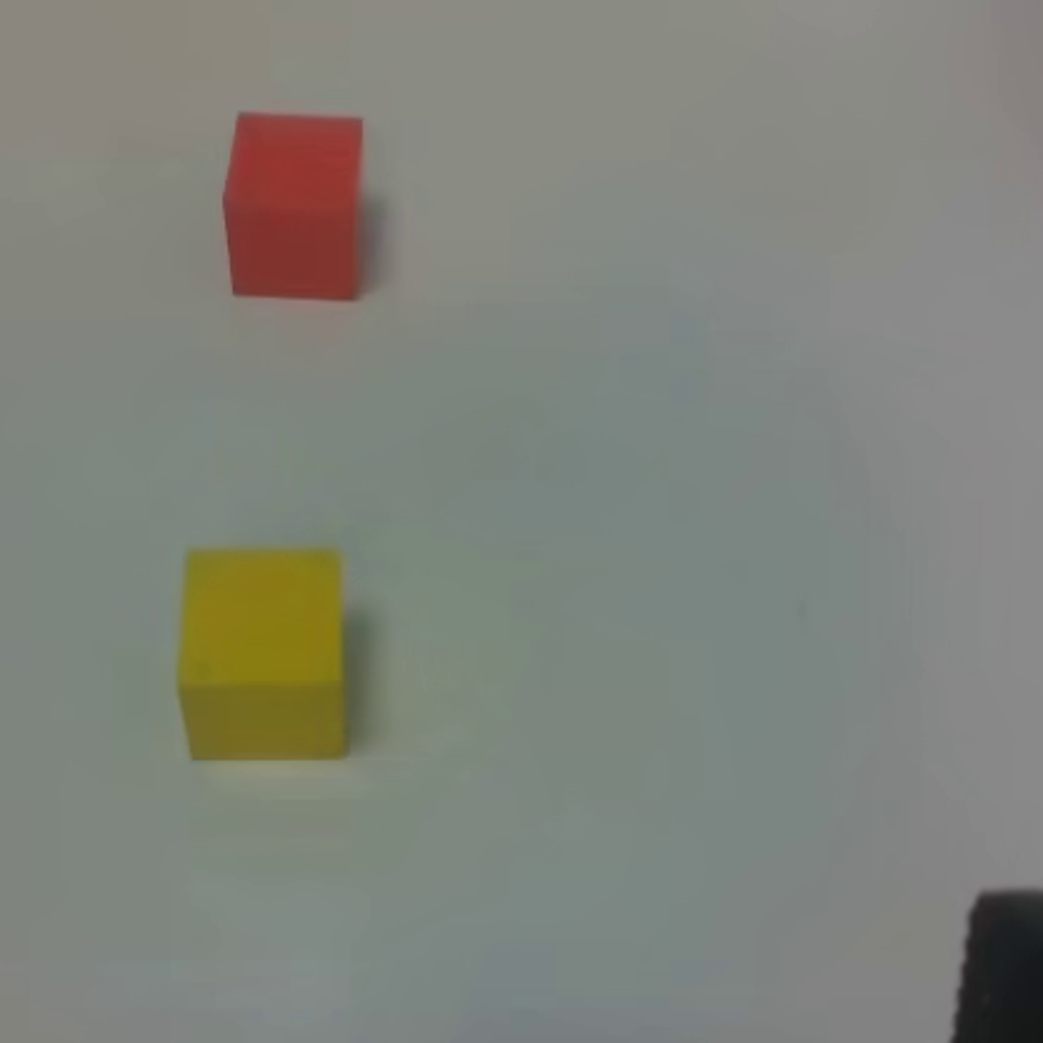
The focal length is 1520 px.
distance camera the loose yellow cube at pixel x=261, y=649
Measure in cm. 35 cm
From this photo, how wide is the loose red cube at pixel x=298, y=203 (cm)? 4 cm
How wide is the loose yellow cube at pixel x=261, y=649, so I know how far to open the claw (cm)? 4 cm
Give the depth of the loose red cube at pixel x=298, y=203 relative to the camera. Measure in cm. 45 cm
